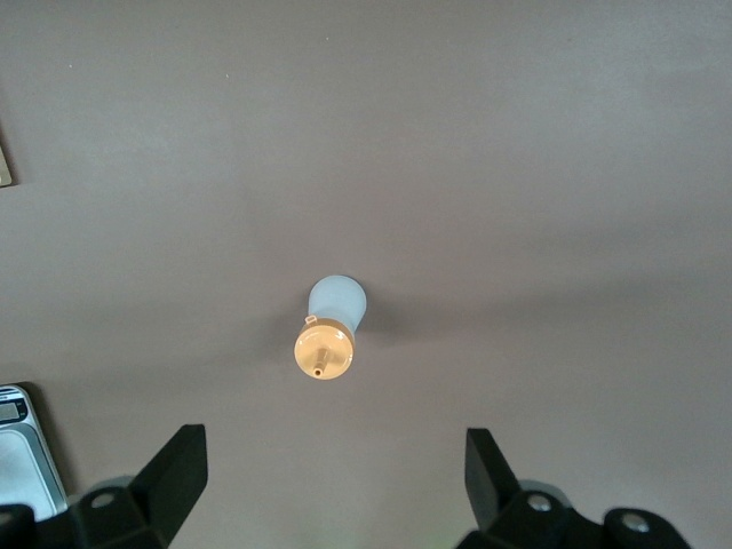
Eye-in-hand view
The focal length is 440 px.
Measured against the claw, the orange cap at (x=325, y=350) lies left.
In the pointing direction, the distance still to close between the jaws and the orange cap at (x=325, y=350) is twenty-three centimetres.
